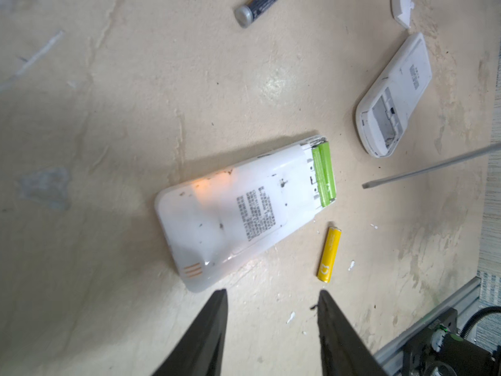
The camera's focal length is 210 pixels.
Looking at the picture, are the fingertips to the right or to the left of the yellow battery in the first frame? left
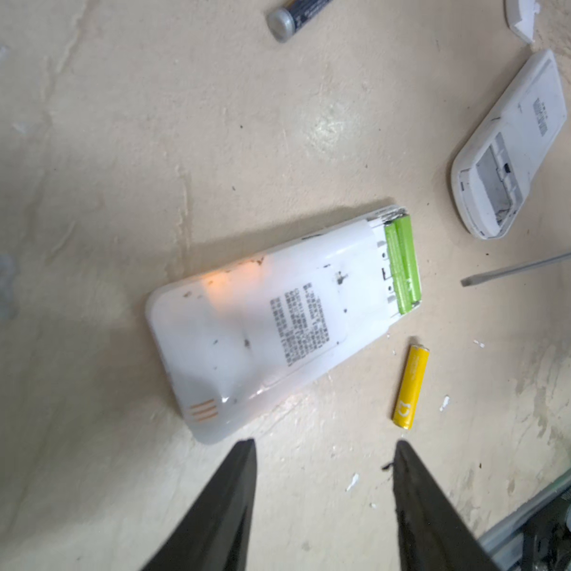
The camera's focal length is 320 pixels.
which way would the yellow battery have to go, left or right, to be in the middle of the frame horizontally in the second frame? left
